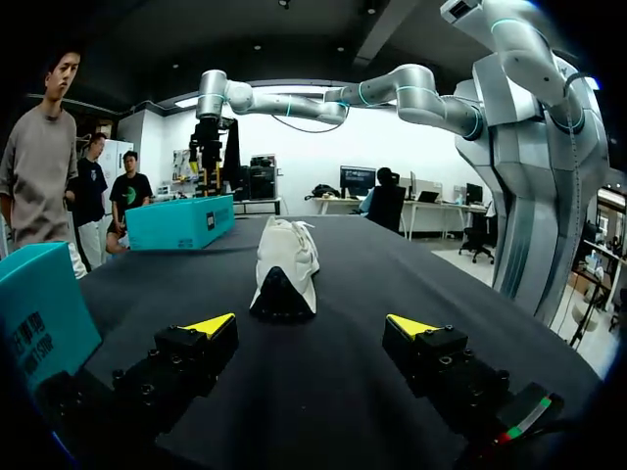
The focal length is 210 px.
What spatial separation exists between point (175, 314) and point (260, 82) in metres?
3.426

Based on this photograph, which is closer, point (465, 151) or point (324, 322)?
point (324, 322)

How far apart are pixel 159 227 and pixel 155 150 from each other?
3.670 meters

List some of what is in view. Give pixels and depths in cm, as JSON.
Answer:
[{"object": "sneaker", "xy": [285, 262], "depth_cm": 24.1}]

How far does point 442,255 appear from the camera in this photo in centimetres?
271.3

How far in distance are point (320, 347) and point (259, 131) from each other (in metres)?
3.477

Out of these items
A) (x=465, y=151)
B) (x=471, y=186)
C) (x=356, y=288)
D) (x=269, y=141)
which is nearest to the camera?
(x=356, y=288)

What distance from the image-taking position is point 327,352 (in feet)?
0.655

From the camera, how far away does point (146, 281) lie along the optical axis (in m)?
0.323

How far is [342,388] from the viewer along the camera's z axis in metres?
0.152

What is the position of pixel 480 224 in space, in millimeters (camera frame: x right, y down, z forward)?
(2823, -256, 2616)

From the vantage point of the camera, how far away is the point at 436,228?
3.626 m

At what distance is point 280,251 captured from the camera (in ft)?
0.795

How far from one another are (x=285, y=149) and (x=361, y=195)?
1.429 meters

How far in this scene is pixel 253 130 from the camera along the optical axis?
117.08 inches

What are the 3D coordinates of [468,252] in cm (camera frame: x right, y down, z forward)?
(268.8, 20.9, 280.6)

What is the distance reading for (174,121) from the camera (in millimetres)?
2781
